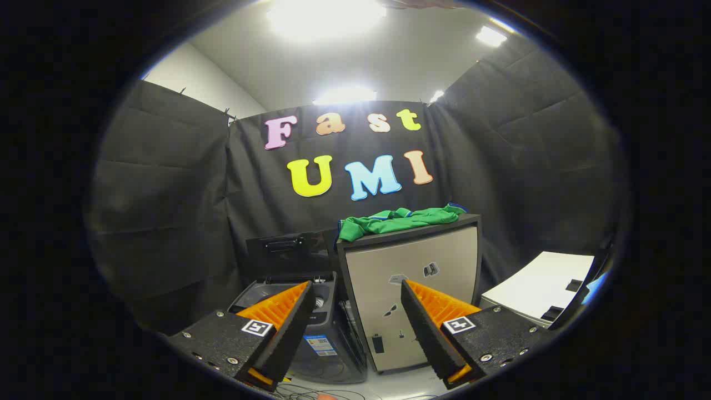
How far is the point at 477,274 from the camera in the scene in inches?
16.46

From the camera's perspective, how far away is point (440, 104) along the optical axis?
125.6cm

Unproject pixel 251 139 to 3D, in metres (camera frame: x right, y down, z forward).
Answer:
(-0.839, -0.614, 1.150)

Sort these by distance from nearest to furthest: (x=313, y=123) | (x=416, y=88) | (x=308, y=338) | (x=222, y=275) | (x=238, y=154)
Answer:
(x=308, y=338) → (x=222, y=275) → (x=238, y=154) → (x=313, y=123) → (x=416, y=88)

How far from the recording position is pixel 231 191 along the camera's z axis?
3.392ft

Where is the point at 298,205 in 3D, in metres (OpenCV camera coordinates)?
(-0.421, -0.018, 1.217)

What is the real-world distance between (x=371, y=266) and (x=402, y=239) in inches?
4.17

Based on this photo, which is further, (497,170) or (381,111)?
(381,111)

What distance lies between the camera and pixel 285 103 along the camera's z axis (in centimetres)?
226.7

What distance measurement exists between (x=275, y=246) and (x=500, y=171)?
1299 millimetres

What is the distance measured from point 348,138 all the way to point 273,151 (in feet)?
1.940

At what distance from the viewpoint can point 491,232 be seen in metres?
0.941

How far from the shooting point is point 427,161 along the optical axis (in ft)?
4.369

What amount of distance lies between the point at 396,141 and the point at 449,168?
1.604 feet

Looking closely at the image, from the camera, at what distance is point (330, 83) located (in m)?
2.031

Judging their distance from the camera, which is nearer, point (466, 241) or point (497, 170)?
point (466, 241)

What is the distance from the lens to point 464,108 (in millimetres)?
998

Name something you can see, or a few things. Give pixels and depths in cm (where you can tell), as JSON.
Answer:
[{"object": "grey cabinet", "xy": [385, 296], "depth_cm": 42.5}, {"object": "pale floor", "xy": [400, 383]}, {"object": "dark washing machine", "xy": [316, 328], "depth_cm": 35.6}]
